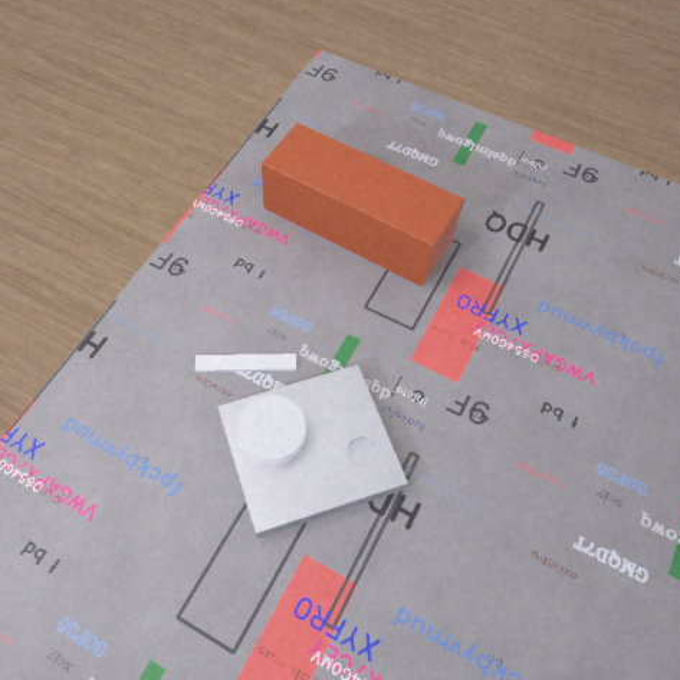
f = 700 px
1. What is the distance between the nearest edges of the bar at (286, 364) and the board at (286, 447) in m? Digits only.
0.017
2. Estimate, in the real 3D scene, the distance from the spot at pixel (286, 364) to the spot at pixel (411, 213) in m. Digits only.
0.157
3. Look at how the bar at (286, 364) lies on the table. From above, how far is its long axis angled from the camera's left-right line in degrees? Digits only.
3
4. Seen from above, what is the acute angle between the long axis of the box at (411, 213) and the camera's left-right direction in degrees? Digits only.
30
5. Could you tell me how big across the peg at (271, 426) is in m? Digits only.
0.050
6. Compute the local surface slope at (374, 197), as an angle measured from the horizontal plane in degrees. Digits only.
0
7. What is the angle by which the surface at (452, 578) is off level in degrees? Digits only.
0
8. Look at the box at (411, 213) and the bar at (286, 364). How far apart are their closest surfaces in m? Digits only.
0.113
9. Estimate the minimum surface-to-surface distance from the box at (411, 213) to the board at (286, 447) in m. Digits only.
0.100
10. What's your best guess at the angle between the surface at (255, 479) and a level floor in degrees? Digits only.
0
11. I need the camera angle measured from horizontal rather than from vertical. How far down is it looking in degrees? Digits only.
60
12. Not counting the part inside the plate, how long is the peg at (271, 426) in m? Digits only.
0.012
